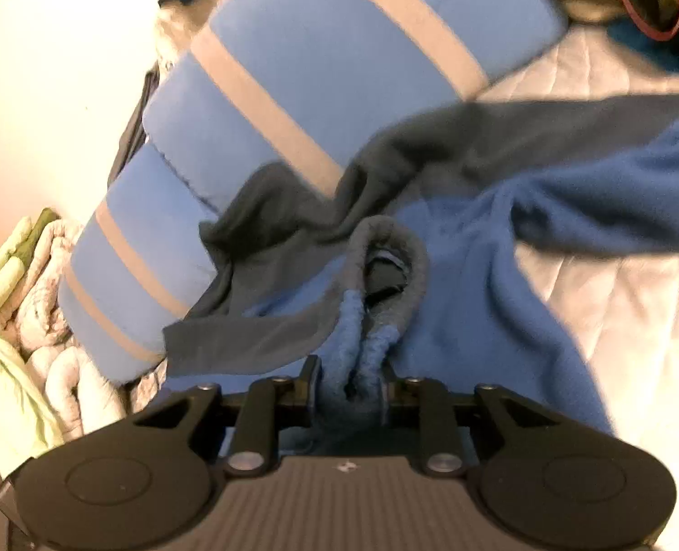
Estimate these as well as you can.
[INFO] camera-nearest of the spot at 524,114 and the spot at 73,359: The spot at 524,114
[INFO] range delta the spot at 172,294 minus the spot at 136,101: -95 millimetres
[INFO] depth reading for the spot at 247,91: 371 millimetres
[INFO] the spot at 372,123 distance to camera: 370 millimetres
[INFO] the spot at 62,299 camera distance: 634 millimetres
